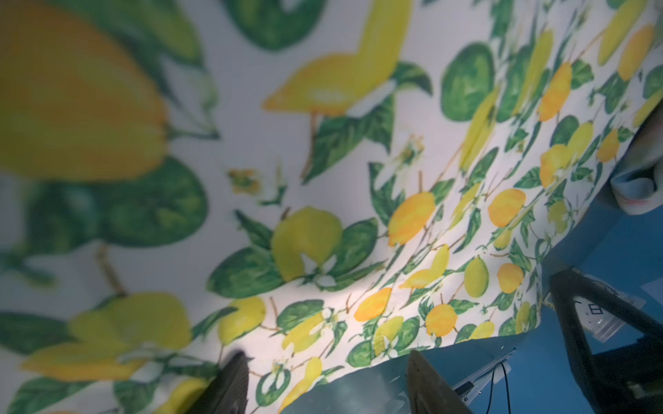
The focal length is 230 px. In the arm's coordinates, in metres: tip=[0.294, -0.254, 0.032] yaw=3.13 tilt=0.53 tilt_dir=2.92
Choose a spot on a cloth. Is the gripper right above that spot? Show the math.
Cloth: at (300, 183)
Spot straight below the gripper: (319, 328)
Gap right in the picture: about -0.004 m
Gap up in the picture: about 0.066 m
Picture right, in the arm's axes = (cos(yaw), sin(yaw)) = (cos(3.13), sin(3.13)) = (-1.000, 0.012)
Picture up, in the arm's axes = (-sin(yaw), cos(yaw)) = (-0.012, -1.000)
Move = gap right * picture right + gap up * picture up = -0.004 * (-1.000, 0.012) + 0.066 * (-0.012, -1.000) = (0.003, -0.066) m
Goal = tip + move = (0.294, -0.254) + (0.003, -0.066) = (0.297, -0.320) m
Distance to move = sqrt(0.003^2 + (-0.066)^2) = 0.066 m
Lined up (within 0.02 m)? 0.066 >= 0.02, so no
